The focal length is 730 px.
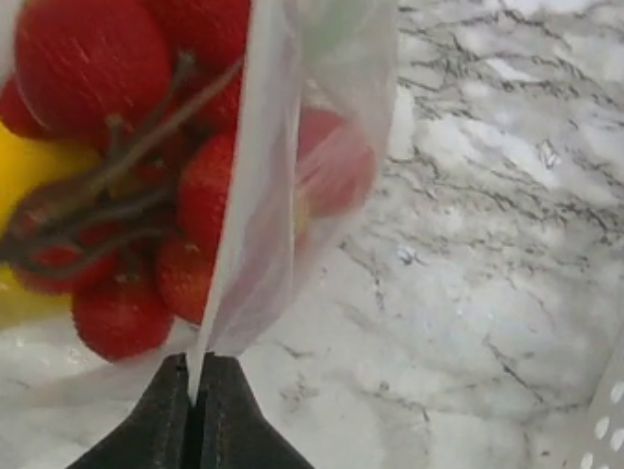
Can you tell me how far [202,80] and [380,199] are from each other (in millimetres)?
105

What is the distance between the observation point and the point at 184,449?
3.67 inches

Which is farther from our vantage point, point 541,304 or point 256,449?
point 541,304

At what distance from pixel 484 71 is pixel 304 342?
0.433ft

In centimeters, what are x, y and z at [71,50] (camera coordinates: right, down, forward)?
(-6.9, -5.3, 20.6)

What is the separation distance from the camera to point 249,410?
0.107 m

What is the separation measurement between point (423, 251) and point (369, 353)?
4.8cm

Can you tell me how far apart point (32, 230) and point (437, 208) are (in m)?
0.164

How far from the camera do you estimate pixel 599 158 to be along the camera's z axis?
0.306 metres

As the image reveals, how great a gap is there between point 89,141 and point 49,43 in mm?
32

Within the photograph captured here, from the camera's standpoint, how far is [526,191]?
30.6 cm

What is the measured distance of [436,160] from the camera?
0.305 meters

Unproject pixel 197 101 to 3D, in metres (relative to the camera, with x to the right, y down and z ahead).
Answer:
(-0.035, -0.040, 0.218)

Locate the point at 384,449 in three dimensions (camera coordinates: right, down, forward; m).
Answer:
(0.030, 0.091, 0.307)

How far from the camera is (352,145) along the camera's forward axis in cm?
27.8

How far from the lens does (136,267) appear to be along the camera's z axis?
0.235m

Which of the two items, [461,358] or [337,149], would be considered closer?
[337,149]

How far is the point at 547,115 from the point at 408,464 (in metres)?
0.154

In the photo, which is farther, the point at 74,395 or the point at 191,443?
the point at 74,395

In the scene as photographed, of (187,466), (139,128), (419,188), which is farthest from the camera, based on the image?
(419,188)

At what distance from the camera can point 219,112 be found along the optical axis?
222mm

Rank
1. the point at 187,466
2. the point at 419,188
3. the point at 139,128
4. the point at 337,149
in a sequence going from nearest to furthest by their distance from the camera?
the point at 187,466
the point at 139,128
the point at 337,149
the point at 419,188

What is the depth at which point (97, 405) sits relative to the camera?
1.001ft
